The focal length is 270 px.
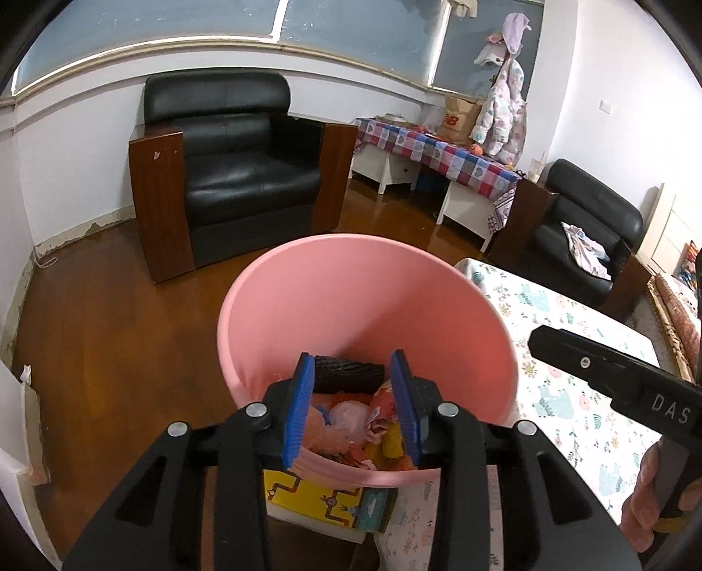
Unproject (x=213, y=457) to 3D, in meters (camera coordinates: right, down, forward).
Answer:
(-0.042, 0.050, 0.062)

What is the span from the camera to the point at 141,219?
64.6cm

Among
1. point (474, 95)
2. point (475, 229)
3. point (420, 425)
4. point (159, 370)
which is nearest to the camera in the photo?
point (420, 425)

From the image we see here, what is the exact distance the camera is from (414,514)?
0.193 metres

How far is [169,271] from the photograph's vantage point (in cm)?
82.3

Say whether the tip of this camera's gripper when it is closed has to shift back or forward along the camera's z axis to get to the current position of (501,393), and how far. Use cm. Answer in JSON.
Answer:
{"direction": "forward", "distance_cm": 3.1}

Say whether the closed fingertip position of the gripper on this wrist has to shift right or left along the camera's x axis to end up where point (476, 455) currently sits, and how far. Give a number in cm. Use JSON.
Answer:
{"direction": "right", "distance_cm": 3.3}

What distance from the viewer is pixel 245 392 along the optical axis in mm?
123

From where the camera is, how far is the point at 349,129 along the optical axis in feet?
3.163

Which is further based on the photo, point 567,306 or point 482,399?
point 567,306

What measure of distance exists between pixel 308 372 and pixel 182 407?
65.9 centimetres

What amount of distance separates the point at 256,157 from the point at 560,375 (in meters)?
1.257

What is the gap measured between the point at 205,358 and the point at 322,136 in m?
0.877

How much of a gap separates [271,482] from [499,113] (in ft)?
6.396

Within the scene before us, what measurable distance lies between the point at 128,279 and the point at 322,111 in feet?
5.119

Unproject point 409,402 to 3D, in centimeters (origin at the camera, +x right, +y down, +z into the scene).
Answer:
(1.9, 3.8, 8.4)

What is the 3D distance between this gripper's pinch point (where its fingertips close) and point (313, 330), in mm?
174

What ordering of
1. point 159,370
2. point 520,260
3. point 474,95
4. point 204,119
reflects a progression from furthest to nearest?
point 474,95, point 520,260, point 204,119, point 159,370

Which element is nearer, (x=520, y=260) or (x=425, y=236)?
(x=520, y=260)

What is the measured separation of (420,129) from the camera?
1683mm

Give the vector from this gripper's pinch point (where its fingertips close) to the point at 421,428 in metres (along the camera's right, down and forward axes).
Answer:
(0.021, 0.007, -0.059)

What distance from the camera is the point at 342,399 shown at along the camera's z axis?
13.56 inches

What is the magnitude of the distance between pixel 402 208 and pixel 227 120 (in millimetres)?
1249

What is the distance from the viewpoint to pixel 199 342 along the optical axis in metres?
0.702

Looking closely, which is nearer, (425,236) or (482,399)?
(482,399)

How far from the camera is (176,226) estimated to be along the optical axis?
748 mm

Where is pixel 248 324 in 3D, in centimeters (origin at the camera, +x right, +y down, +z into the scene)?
(-7.8, 2.6, 19.5)
